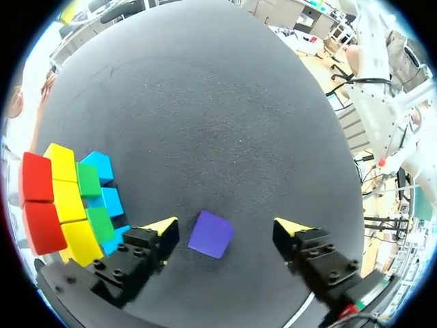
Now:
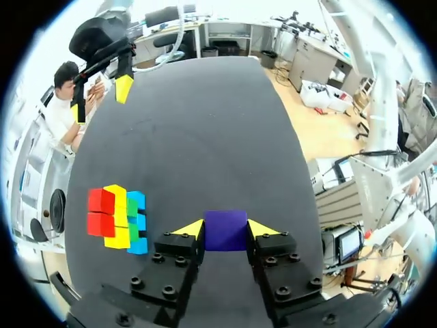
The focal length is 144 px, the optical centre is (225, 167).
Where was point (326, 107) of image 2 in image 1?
[295, 50]
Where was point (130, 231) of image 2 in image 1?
[92, 224]
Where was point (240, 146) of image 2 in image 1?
[233, 59]
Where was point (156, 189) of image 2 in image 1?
[124, 141]
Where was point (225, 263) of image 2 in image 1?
[263, 222]
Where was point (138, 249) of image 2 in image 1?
hidden
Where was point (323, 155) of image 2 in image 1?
hidden
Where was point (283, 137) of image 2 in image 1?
[279, 51]
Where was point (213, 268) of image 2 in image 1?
[247, 237]
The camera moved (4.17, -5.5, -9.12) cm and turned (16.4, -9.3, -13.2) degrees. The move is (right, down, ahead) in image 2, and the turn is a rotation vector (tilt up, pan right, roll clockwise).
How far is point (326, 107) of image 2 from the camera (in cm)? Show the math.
In image 1: (295, 50)
Lens distortion: too large to triangulate
Estimated depth ~ 143.6 cm
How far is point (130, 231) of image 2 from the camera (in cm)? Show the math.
In image 1: (92, 224)
Lens distortion: too large to triangulate
Estimated depth ~ 16.9 cm
